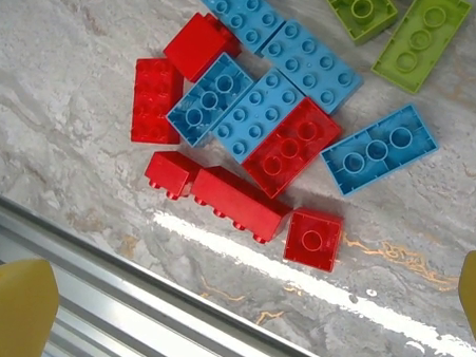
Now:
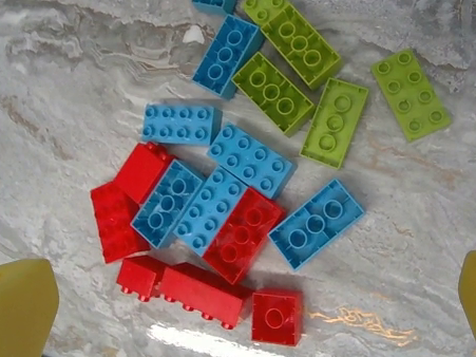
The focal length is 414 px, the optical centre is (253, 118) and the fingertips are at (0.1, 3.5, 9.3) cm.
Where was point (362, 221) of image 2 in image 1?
[428, 157]
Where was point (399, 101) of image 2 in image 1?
out of view
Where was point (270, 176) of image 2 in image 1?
[333, 89]
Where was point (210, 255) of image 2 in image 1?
[250, 163]
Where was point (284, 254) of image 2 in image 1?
[335, 176]
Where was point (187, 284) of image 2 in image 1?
[221, 190]
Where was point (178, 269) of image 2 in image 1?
[213, 173]
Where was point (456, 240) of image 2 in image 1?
out of view
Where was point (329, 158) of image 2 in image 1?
[406, 80]
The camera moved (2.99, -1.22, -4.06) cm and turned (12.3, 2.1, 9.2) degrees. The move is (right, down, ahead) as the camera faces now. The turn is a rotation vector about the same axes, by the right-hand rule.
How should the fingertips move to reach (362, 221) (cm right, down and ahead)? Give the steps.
In image 1: (428, 157)
Lens distortion: small
With the camera's turn undone = (428, 157) rotated by (-12.3, -2.1, -9.2) degrees = (428, 220)
Shift in x = 428 - 362 = 66 px
Pixels from centre = 428 - 253 = 175 px
Depth = (focal length * move right - pixels from centre * move ahead) / shift = (414 * 2.99 - 175 * (-4.06)) / 66 = (1237.86 - (-710.5)) / 66 = 1948.36 / 66 = 29.5 cm
Right of the camera = (x - centre x) * depth / focal length = (362 - 253) * 29.5 / 414 = 7.8 cm
Down from the camera = (y - centre y) * depth / focal length = (221 - 118) * 29.5 / 414 = 7.3 cm
Offset = (right, down, depth) - fingertips = (7.8, 7.3, 29.5) - (0.1, 3.5, 9.3) = (7.7, 3.8, 20.2) cm
Between the fingers? no
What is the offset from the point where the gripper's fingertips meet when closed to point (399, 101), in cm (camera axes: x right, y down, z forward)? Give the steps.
In image 1: out of view, so can't triangulate
Depth by eye ~ 29.4 cm
Right of the camera = (x - centre x) * depth / focal length = (399 - 253) * 29.4 / 414 = 10.4 cm
Down from the camera = (y - centre y) * depth / focal length = (101 - 118) * 29.4 / 414 = -1.2 cm
Offset = (right, down, depth) - fingertips = (10.4, -1.2, 29.4) - (0.1, 3.5, 9.3) = (10.3, -4.7, 20.1) cm
Between the fingers? no
